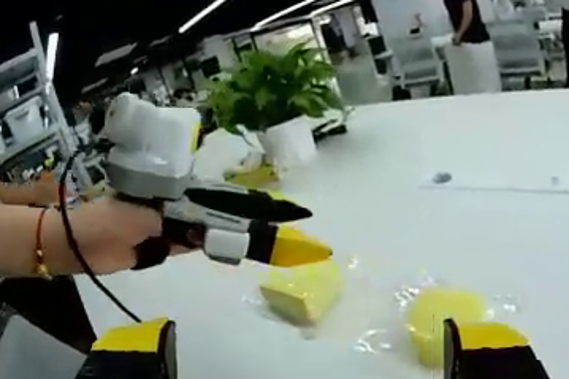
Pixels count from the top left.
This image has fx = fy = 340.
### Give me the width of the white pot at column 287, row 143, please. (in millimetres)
about 129 mm

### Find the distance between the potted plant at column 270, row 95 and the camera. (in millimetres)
about 763 mm

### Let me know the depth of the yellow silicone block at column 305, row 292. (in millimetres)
about 371 mm

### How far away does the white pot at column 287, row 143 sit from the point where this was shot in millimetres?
about 873 mm

